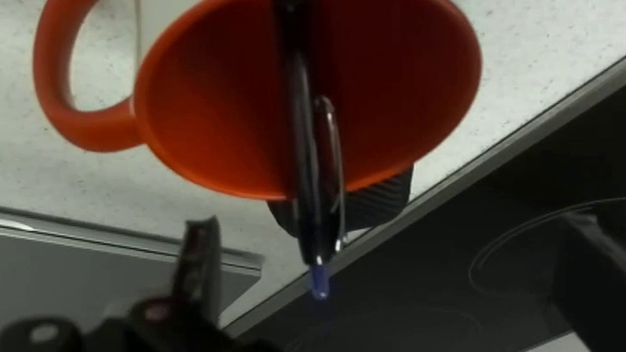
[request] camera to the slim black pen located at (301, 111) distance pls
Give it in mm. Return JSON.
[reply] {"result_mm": 165}
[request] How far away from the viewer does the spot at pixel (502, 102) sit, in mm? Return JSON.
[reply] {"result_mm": 317}
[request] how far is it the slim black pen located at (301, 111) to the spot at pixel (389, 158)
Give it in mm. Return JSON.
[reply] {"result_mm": 30}
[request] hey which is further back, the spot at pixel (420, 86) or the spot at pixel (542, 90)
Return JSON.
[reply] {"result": "spot at pixel (542, 90)"}
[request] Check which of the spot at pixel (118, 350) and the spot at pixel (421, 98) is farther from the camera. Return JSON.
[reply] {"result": "spot at pixel (421, 98)"}
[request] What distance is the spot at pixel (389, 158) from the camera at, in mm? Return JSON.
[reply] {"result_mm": 179}
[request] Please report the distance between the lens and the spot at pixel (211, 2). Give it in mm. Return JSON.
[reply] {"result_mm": 127}
